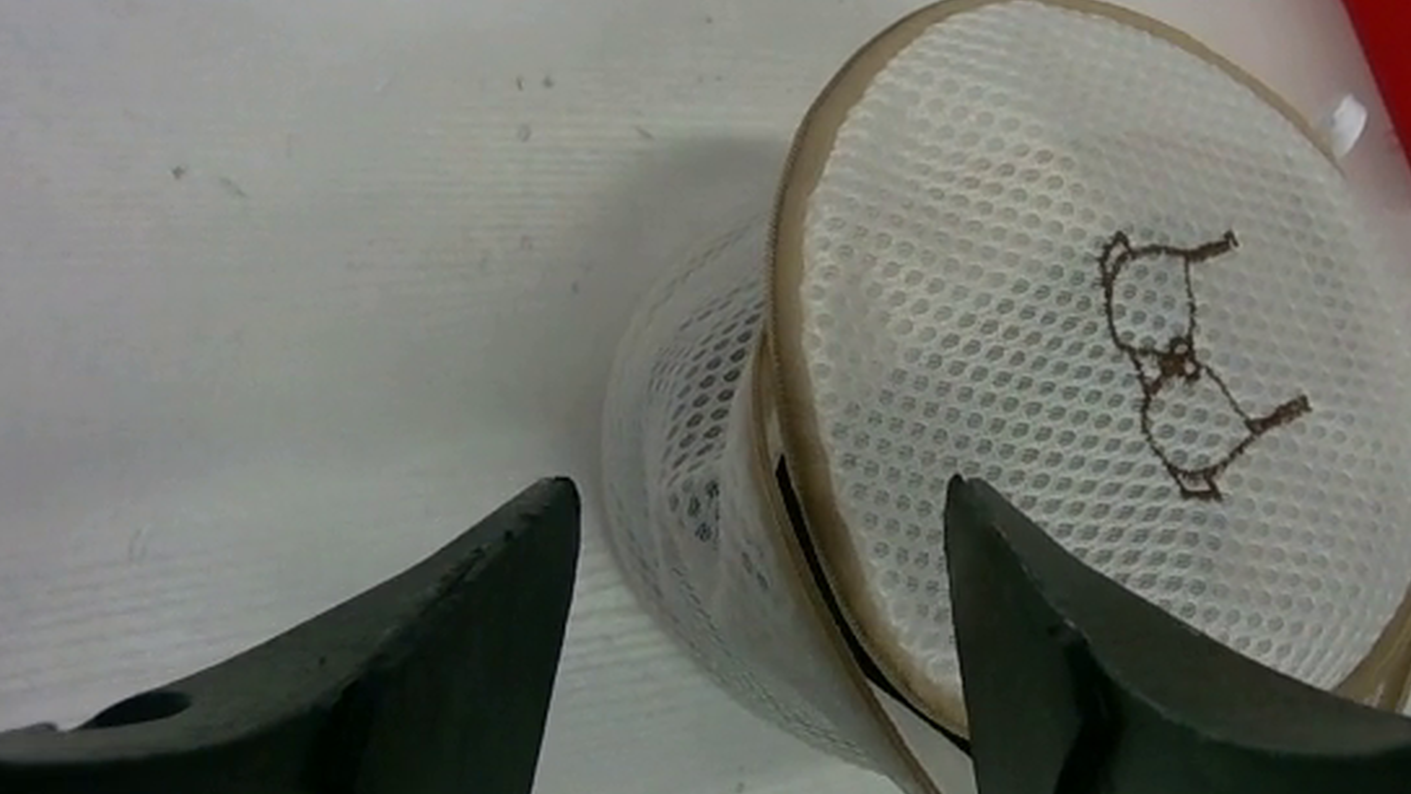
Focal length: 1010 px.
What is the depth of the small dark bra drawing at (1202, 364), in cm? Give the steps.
Physical size: about 4.7 cm
Opposite edges: (1151, 247), (1242, 454)
Size in the image = sqrt((1242 - 1151)^2 + (454 - 247)^2) = 226 px
Distance = focal length * physical size / size in the image = 1010 * 4.7 / 226 = 21.0 cm
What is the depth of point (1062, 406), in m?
0.195
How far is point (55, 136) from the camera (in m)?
0.239
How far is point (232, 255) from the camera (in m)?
0.254
